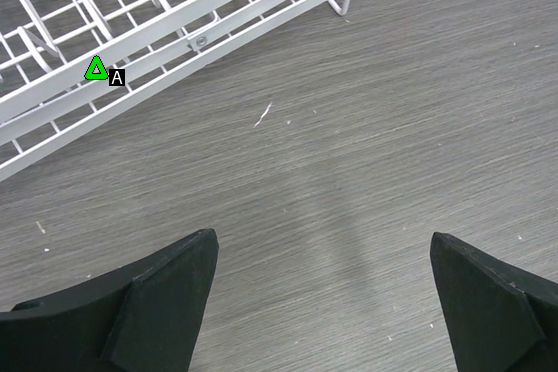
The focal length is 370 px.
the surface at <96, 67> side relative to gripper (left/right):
Left
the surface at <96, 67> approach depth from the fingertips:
9.4 cm
